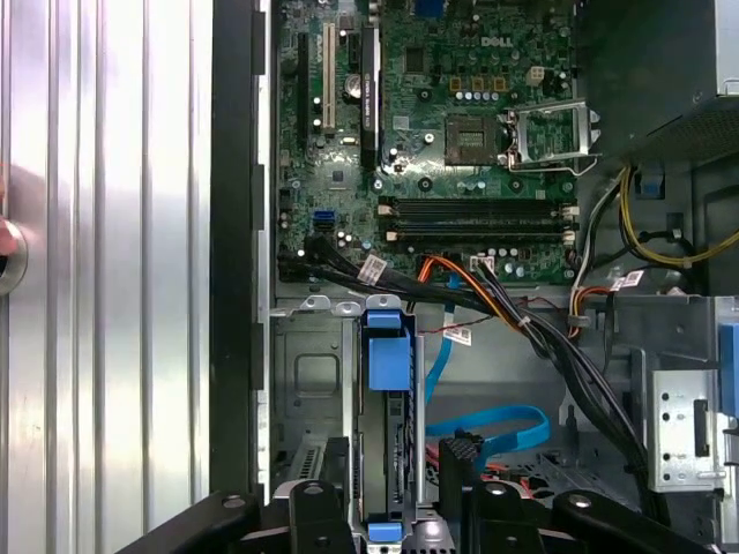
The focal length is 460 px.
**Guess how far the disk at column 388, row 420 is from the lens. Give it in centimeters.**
23

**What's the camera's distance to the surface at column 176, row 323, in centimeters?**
39

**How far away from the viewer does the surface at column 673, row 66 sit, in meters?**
0.27

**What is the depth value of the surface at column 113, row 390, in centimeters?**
38

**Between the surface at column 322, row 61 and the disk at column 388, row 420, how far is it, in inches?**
11

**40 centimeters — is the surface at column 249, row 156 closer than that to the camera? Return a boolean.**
True

